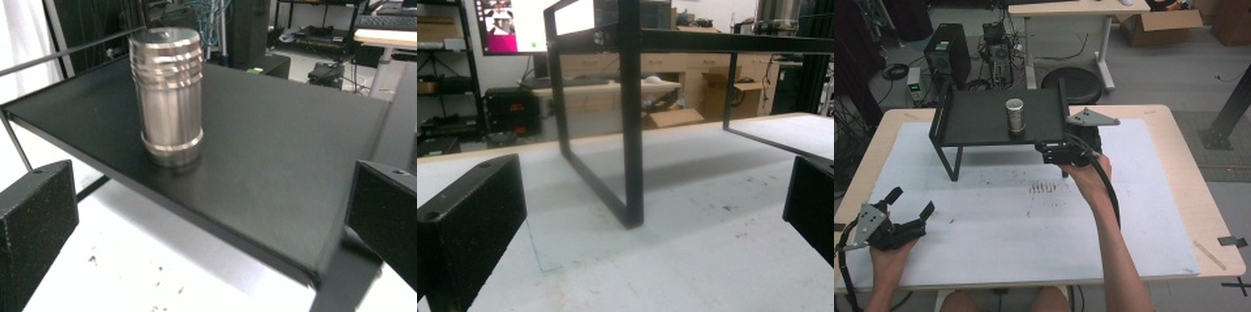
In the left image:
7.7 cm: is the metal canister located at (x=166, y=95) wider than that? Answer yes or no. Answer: no
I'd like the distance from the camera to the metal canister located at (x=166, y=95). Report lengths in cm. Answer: about 16.2 cm
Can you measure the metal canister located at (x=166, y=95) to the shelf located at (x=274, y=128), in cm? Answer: about 10.3 cm
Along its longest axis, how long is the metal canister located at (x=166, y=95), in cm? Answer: about 8.5 cm
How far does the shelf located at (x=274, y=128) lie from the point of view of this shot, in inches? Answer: about 8.8 in
